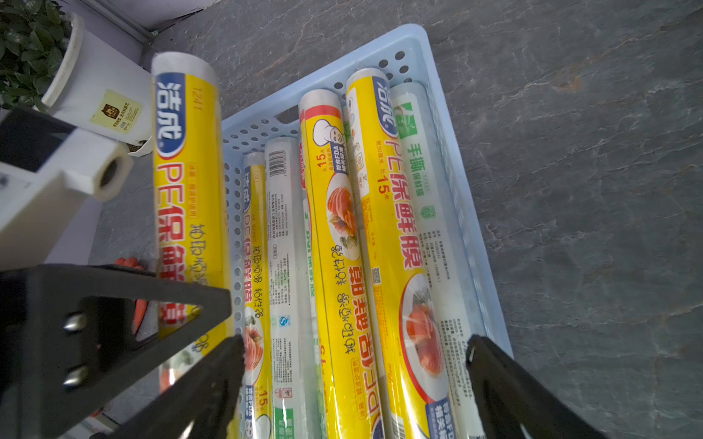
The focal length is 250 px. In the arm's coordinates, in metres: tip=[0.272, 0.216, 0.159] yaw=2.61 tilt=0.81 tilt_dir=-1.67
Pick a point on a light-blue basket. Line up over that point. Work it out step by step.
Light-blue basket: pixel (414, 42)
Spot straight below the gripper: (403, 328)
Gap right in the image: about 0.018 m
Gap up in the image: about 0.202 m
Image right, in the arm's axes = (cos(yaw), sin(yaw)) = (cos(2.61), sin(2.61)) = (-0.862, 0.507)
Image up, in the arm's axes = (-sin(yaw), cos(yaw)) = (-0.507, -0.862)
Move = gap right * image right + gap up * image up = 0.018 * (-0.862, 0.507) + 0.202 * (-0.507, -0.862) = (-0.118, -0.165) m
Target = tip + move = (0.272, 0.216) + (-0.118, -0.165) = (0.154, 0.051) m
Length of the move = sqrt((-0.118)^2 + (-0.165)^2) = 0.203 m
Lined up before the move (within 0.02 m)? 0.203 >= 0.02, so no
